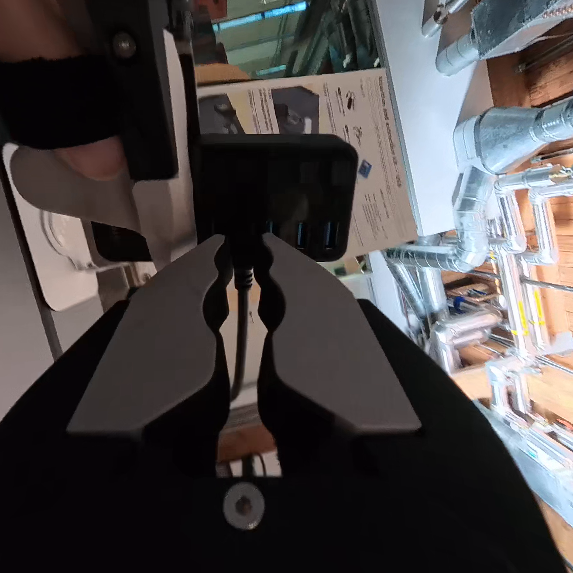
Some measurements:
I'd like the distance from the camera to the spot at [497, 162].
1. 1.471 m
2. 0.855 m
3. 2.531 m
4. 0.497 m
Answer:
3
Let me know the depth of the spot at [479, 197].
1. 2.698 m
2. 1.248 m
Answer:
1
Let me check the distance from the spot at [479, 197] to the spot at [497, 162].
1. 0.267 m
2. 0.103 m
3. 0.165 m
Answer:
1
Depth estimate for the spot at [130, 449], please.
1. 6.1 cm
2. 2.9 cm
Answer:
1
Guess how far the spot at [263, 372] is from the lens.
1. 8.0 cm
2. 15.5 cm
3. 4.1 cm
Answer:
1
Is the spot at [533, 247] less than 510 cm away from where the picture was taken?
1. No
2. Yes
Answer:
2
